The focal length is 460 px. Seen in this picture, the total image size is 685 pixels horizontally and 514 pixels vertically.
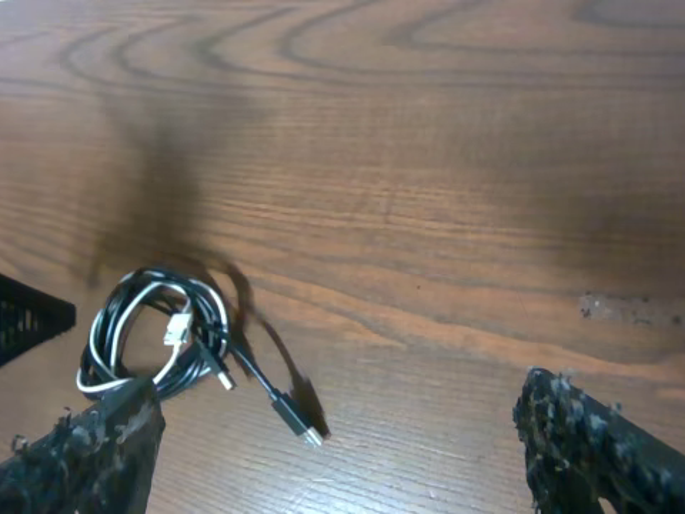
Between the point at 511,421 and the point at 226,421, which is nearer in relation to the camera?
the point at 511,421

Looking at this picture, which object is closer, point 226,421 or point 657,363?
point 657,363

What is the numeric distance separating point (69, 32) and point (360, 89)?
386 mm

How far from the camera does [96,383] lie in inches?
13.77

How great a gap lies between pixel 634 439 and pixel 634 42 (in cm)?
33.5

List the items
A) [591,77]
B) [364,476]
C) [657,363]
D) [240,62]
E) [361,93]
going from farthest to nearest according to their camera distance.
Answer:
[240,62]
[361,93]
[591,77]
[364,476]
[657,363]

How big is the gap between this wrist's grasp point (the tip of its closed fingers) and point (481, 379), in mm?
210

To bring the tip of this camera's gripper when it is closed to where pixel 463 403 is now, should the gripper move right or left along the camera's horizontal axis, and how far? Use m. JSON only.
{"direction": "right", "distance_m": 0.075}

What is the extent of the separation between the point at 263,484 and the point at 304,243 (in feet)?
0.551

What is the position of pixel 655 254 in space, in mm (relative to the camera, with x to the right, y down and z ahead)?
(182, -1, 273)

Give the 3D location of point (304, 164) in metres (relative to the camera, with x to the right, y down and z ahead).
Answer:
(-0.030, -0.073, 0.368)

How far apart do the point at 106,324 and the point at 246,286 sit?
0.119 m

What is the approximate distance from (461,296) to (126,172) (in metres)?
0.325

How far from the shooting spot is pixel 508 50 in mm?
341

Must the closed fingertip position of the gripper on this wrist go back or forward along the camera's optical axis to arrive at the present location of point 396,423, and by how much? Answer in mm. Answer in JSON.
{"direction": "forward", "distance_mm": 195}

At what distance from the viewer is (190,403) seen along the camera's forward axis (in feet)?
1.109

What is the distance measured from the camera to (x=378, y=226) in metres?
0.333

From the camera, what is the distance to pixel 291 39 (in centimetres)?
41.1

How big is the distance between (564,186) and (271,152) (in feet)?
0.724

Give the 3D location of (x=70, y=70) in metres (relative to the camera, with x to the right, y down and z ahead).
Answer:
(-0.303, -0.207, 0.502)

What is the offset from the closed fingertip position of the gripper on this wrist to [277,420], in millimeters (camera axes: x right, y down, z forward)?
(-42, 77, 219)

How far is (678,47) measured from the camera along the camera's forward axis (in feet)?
0.996

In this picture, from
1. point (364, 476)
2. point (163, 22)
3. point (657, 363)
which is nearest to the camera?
point (657, 363)

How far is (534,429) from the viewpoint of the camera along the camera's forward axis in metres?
0.090

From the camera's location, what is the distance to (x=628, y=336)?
0.870 ft

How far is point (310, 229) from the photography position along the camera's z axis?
1.145 ft

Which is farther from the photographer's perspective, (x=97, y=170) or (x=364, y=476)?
(x=97, y=170)
